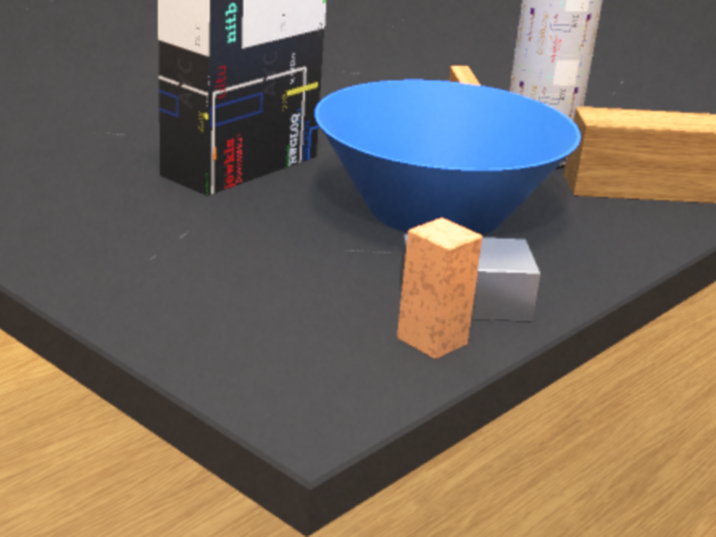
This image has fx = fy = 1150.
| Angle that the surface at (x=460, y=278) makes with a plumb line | 0 deg |
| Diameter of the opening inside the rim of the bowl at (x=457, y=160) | 16 cm |
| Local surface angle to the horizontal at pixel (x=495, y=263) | 2 deg |
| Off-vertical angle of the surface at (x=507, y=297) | 0 deg |
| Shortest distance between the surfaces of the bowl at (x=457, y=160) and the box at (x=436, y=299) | 7 cm |
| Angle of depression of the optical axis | 26 deg |
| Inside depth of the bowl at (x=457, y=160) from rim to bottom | 6 cm |
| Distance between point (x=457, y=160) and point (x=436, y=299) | 24 cm |
